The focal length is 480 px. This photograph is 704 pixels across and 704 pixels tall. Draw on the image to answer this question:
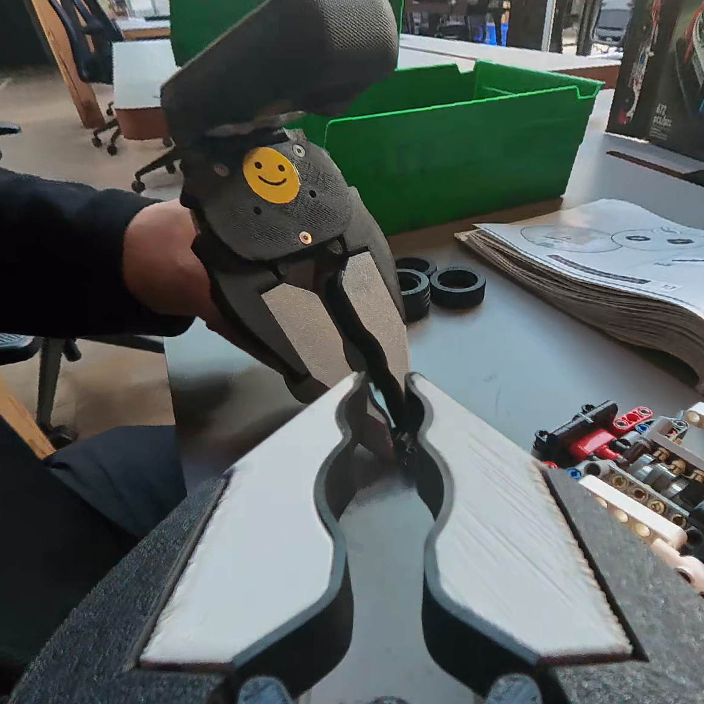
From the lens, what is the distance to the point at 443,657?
0.223 feet

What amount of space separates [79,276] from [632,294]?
1.040ft

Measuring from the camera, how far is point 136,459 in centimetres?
39.6

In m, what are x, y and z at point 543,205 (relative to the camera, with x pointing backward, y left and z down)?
(-0.526, -0.207, -0.150)

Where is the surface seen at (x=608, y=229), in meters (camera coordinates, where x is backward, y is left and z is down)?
(-0.442, -0.235, -0.107)

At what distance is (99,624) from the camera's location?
0.065m

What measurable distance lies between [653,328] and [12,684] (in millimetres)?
346

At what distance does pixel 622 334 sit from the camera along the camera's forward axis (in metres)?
0.307

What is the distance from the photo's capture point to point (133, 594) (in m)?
0.069

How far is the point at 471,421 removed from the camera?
109 millimetres

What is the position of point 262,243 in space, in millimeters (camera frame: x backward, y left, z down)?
(-221, 36, -44)

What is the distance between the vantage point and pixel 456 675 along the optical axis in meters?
0.067

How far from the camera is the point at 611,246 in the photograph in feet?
1.302

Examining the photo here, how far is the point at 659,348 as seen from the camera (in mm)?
283
